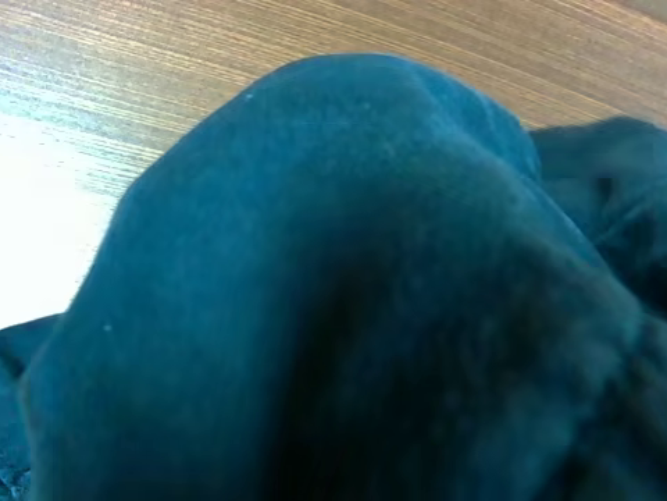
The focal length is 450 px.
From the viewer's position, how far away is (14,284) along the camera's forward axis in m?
0.24

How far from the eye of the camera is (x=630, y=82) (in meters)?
0.38

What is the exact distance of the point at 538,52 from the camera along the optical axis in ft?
1.18

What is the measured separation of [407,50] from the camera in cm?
33.1

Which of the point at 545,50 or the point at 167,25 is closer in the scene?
the point at 167,25

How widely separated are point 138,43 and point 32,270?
6.17 inches

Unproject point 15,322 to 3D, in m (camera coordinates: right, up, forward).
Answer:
(-0.175, -0.039, 0.233)

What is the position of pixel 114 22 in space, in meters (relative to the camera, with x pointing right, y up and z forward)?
(-0.142, 0.147, 0.279)

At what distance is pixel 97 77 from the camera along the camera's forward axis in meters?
0.27

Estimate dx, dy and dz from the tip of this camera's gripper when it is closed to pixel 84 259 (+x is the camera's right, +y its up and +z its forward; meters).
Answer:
(-0.135, 0.029, 0.154)

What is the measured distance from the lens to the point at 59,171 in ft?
0.83

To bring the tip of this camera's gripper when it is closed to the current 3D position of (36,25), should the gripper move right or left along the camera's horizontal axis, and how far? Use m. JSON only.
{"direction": "left", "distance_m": 0.177}

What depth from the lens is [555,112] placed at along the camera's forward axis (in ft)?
1.16

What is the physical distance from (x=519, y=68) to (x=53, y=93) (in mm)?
327

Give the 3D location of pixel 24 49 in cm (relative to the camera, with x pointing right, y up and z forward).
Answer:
(-19.1, 12.4, 26.2)

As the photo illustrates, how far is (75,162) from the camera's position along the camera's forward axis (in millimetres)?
257

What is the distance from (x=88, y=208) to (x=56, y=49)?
10.5cm

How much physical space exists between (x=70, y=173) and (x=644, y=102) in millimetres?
427

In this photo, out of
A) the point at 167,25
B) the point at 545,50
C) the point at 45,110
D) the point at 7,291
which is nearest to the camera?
the point at 7,291

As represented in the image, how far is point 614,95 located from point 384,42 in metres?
0.19

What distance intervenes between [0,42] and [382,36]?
250mm

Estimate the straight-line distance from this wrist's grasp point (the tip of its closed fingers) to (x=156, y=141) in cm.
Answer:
22.8

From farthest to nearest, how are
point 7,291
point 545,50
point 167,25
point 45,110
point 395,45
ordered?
point 545,50, point 395,45, point 167,25, point 45,110, point 7,291

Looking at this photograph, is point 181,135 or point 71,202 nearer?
point 71,202

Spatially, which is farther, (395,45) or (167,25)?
(395,45)

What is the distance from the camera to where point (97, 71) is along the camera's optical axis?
271 millimetres
